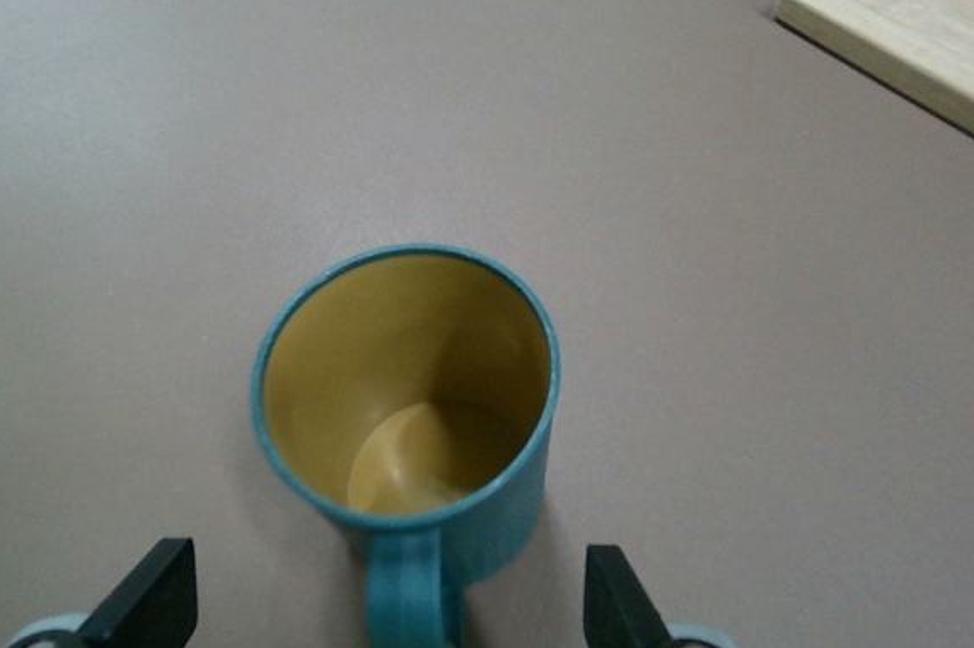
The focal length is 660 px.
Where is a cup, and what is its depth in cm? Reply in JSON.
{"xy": [403, 394], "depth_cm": 26.4}
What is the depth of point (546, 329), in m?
0.174
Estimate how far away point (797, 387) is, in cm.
25.9
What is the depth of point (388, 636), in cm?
15.3
